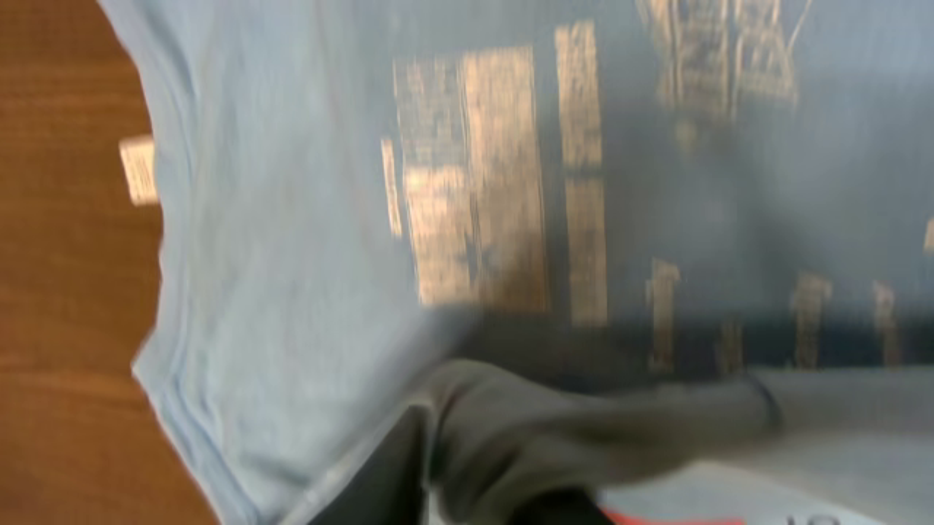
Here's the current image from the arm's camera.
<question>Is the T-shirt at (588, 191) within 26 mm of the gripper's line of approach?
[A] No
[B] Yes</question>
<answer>A</answer>
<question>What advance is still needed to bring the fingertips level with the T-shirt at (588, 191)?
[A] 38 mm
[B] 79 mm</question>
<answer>B</answer>
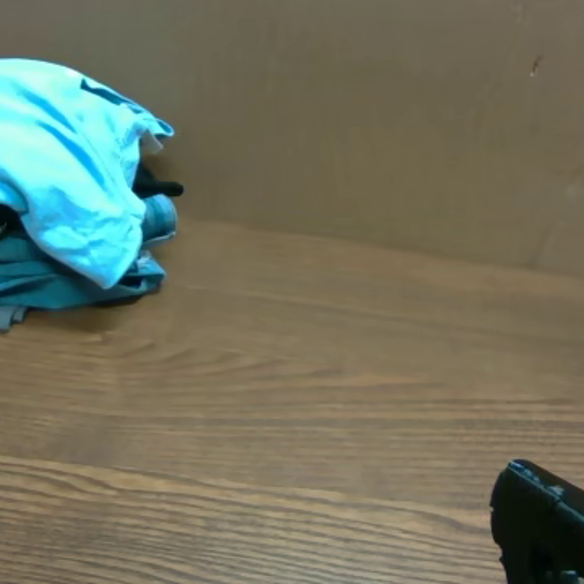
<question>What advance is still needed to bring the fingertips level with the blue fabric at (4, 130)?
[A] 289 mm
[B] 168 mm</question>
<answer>A</answer>
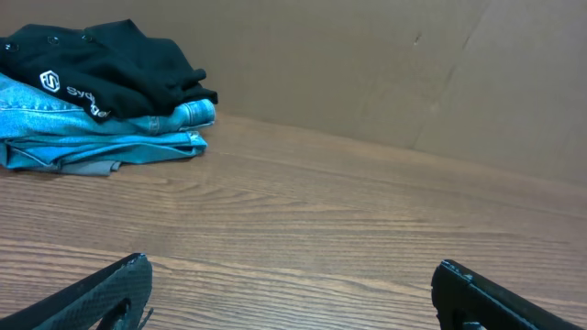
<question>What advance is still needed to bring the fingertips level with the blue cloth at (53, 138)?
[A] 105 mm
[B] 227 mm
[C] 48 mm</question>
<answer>B</answer>
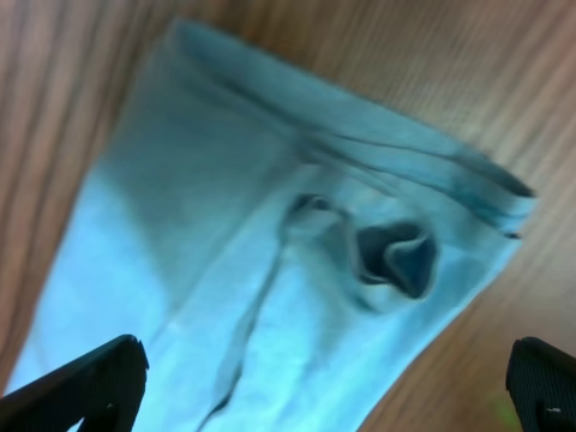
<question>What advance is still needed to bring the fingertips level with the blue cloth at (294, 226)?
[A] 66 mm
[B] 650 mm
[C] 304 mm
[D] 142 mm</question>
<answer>A</answer>
